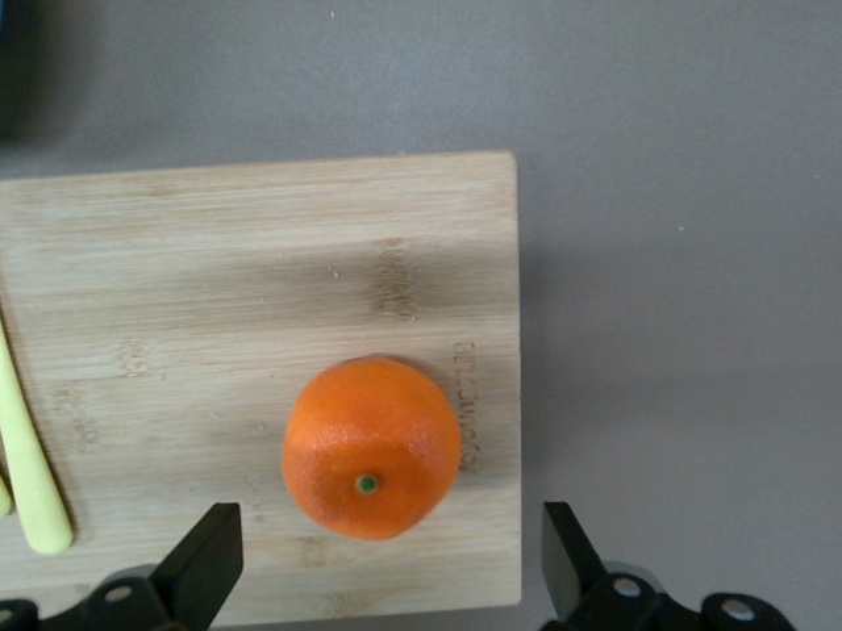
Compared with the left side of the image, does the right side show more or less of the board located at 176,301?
less
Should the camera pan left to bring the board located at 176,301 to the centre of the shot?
yes
